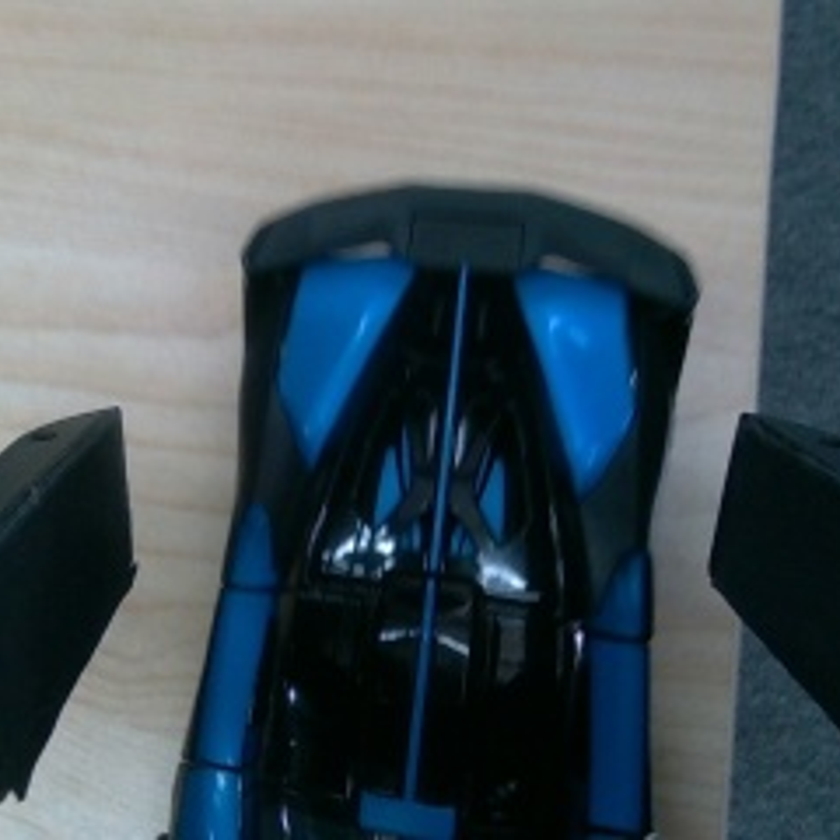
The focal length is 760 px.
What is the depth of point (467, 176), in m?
0.158
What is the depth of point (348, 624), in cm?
10.6
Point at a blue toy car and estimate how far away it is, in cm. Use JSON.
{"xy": [425, 691], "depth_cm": 10.0}
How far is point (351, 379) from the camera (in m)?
0.116
